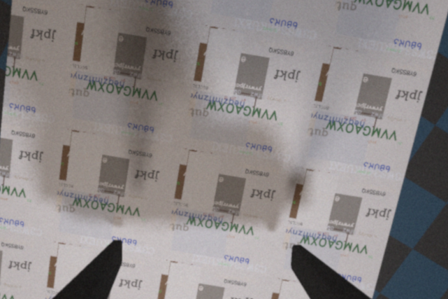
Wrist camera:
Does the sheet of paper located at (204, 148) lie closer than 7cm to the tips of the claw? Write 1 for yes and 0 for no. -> 1
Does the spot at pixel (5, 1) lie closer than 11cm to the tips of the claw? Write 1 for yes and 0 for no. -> 0
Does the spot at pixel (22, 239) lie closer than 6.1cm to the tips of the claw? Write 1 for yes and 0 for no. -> 0
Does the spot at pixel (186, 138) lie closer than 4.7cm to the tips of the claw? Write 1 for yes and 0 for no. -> 0
